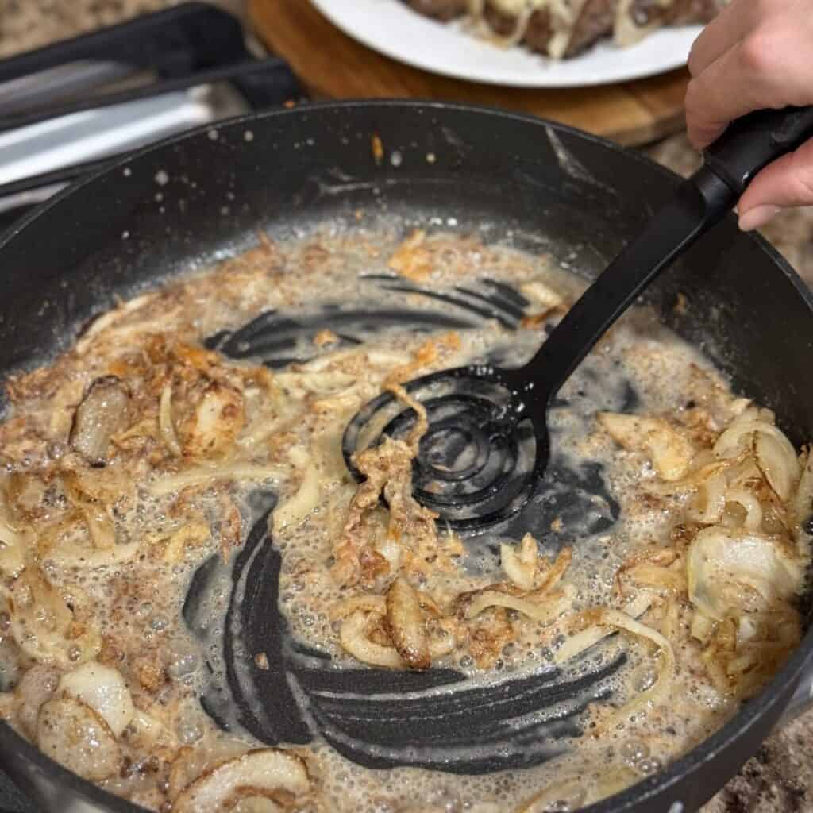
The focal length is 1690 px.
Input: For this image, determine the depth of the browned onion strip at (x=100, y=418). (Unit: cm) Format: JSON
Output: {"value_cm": 63.4}
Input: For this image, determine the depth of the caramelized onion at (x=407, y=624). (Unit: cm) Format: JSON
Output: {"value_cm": 56.4}
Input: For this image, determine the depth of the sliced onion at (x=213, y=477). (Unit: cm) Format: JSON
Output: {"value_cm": 62.3}
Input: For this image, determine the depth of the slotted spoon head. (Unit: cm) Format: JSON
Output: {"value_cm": 62.8}
